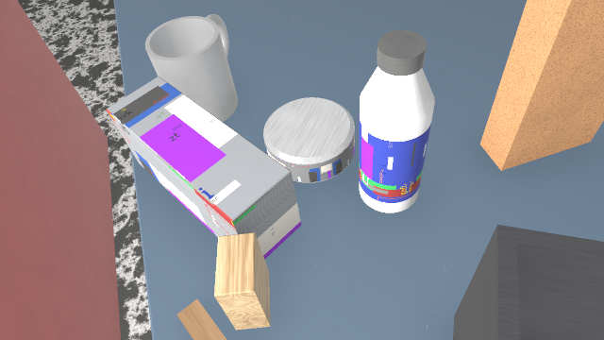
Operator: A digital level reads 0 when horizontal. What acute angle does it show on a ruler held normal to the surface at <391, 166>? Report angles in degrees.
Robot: Approximately 0°.
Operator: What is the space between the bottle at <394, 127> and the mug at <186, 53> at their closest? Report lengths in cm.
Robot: Approximately 16.3 centimeters.
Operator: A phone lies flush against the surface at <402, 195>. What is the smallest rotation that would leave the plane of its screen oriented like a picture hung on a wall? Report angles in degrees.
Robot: Approximately 0°.
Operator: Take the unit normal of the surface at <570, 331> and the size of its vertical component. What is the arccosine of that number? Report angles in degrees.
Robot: Approximately 90°.
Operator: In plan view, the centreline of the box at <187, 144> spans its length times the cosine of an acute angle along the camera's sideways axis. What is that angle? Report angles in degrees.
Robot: Approximately 44°.
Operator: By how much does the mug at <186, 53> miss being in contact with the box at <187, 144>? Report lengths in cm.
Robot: Approximately 0.8 centimeters.
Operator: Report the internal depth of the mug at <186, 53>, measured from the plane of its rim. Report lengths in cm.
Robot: Approximately 8.6 centimeters.
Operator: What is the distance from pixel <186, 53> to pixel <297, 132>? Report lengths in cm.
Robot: Approximately 16.5 centimeters.
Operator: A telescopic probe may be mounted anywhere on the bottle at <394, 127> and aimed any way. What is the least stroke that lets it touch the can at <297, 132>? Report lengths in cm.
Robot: Approximately 1.7 centimeters.
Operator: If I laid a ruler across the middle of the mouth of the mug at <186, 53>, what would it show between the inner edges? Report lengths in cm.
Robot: Approximately 6.3 centimeters.
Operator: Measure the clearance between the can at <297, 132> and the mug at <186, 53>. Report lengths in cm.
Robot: Approximately 6.1 centimeters.
